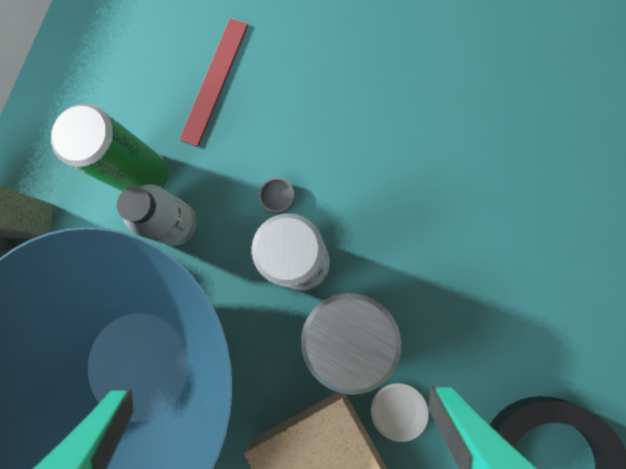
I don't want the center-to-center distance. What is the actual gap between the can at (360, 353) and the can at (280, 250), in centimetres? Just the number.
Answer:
1.8
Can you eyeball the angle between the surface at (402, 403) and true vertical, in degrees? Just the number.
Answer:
90
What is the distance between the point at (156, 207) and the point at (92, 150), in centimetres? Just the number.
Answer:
7.1
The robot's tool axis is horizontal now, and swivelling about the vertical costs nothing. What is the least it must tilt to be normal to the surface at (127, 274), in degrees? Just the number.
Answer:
35
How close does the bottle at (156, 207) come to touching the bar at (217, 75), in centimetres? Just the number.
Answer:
6.0
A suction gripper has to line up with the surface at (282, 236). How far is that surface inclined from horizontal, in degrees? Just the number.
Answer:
0
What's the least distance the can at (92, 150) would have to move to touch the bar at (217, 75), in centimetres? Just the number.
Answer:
2.6
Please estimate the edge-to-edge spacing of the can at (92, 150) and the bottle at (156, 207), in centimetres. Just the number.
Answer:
1.1
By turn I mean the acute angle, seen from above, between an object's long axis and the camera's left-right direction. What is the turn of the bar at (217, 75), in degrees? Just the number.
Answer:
69
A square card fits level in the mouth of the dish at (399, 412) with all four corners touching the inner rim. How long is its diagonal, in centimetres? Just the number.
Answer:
4.6
